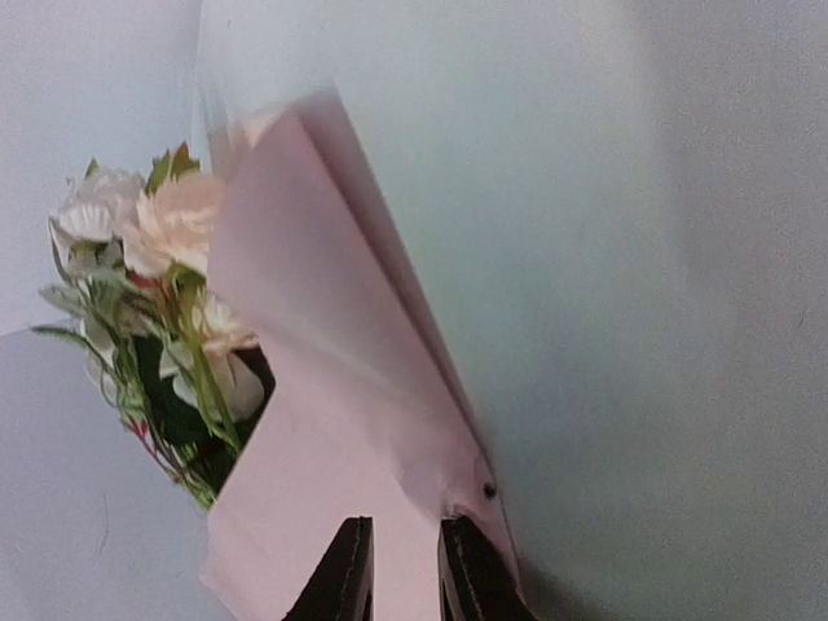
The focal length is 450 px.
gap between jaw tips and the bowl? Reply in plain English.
I can't answer that: there isn't a bowl in the photo.
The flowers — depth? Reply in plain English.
In this image, the depth of the flowers is roughly 154 mm.
